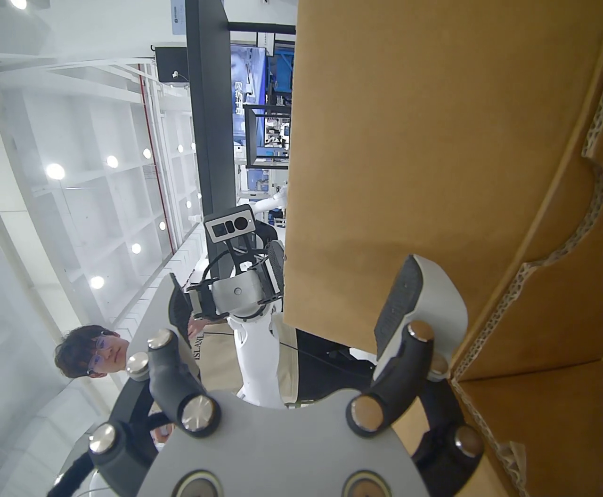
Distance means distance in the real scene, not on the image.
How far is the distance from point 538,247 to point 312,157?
111mm

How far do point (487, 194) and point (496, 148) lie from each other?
0.061 ft

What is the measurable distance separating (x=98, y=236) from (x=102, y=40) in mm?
2637

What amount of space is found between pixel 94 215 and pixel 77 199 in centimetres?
33.5

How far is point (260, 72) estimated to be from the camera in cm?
289.5

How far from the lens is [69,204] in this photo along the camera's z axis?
9.447ft

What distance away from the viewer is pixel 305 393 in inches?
33.35

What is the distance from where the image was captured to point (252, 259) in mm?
321

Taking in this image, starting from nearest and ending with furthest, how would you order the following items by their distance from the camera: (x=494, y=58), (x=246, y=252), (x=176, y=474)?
(x=176, y=474)
(x=494, y=58)
(x=246, y=252)

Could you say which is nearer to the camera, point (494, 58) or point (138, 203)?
point (494, 58)

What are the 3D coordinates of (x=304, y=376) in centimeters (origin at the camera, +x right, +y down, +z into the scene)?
(3.8, 46.9, 85.6)

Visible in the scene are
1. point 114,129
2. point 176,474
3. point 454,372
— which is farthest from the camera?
point 114,129

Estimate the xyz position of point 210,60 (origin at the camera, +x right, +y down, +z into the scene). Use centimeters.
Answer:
(-19.7, -45.4, 50.2)

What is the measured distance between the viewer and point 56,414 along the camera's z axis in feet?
8.251

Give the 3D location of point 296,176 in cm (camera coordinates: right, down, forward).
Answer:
(0.1, -3.9, 11.9)

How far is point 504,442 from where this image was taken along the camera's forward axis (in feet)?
0.367

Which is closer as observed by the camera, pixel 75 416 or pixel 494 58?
pixel 494 58

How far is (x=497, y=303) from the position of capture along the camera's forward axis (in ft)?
0.372

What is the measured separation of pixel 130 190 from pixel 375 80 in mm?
4920

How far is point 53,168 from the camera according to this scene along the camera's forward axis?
8.667 feet

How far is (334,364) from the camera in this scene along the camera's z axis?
90.6 centimetres

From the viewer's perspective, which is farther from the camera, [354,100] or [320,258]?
[320,258]

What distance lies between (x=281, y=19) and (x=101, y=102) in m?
2.913
